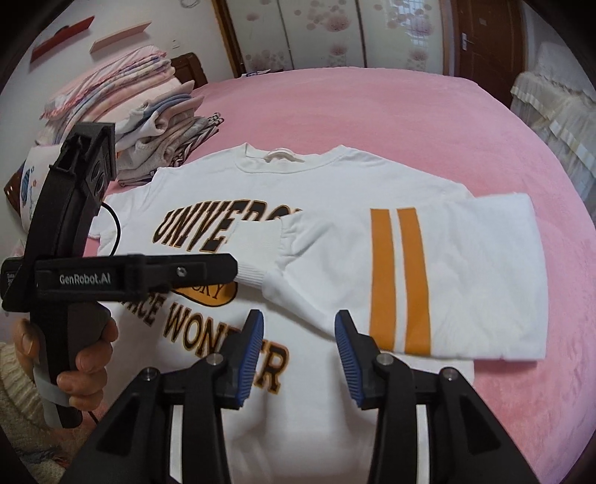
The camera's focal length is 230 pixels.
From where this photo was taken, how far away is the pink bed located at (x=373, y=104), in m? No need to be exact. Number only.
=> 0.46
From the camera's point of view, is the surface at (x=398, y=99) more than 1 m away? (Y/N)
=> N
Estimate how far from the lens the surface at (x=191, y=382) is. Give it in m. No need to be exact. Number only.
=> 0.06
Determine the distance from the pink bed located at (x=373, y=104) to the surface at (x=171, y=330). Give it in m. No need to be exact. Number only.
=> 0.61
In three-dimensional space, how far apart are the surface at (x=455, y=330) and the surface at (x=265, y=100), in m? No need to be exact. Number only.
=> 0.82
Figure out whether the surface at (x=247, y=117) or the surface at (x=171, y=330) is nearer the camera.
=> surface at (x=171, y=330)
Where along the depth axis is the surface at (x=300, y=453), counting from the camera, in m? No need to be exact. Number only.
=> 0.11
